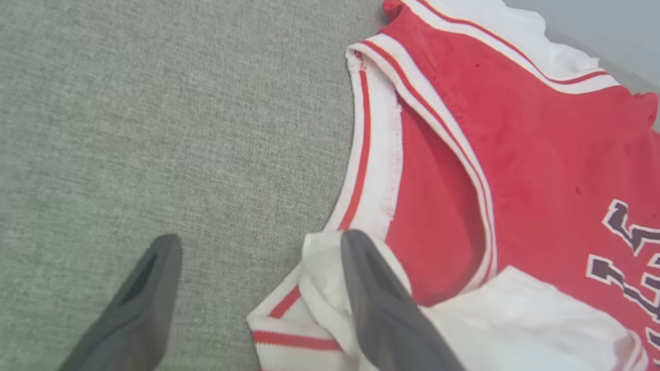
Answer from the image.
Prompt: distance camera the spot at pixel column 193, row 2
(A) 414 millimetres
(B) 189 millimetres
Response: (B) 189 millimetres

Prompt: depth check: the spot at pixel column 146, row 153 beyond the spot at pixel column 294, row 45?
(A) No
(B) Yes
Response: (A) No

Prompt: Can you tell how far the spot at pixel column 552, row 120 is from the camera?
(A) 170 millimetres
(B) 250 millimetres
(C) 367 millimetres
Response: (B) 250 millimetres

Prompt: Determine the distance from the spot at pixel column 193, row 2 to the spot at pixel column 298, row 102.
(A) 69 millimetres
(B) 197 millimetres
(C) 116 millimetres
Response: (A) 69 millimetres

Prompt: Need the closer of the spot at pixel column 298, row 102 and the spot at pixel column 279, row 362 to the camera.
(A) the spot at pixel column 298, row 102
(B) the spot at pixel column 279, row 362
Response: (B) the spot at pixel column 279, row 362

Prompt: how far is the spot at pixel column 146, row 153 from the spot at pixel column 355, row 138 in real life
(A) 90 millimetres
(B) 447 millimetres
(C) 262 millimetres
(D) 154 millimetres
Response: (A) 90 millimetres

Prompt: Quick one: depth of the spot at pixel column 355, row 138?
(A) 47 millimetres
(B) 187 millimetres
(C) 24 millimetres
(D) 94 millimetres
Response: (B) 187 millimetres

